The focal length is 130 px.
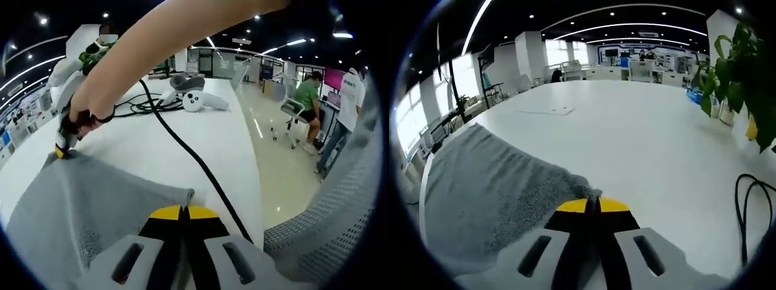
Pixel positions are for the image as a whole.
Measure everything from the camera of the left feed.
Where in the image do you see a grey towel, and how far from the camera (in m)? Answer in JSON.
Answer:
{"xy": [90, 199], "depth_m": 0.120}

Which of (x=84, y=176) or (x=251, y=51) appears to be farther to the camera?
(x=251, y=51)

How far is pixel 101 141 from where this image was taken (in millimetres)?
234

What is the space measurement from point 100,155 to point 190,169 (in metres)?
0.17

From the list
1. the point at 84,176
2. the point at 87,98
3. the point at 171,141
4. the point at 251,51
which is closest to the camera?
the point at 87,98

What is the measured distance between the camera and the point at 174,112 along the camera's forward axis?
353 mm

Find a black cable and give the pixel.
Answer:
[187,151]

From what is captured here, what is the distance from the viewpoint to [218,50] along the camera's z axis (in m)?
4.71

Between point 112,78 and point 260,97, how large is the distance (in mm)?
4771

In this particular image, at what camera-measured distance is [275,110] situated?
288.0cm

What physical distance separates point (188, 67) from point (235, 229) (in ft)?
21.50

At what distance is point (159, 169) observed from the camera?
0.567ft

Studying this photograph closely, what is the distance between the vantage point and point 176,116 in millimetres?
327

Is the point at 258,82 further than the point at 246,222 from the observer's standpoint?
Yes

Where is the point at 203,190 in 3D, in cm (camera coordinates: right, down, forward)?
(1.6, 5.2, 14.5)

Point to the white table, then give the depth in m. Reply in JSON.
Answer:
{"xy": [139, 145], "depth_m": 0.219}

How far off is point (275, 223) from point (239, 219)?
3.914ft

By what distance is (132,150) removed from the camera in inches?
8.16

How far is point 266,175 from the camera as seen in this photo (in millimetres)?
1285

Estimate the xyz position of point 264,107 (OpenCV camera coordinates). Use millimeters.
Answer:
(2060, -1071, 2964)
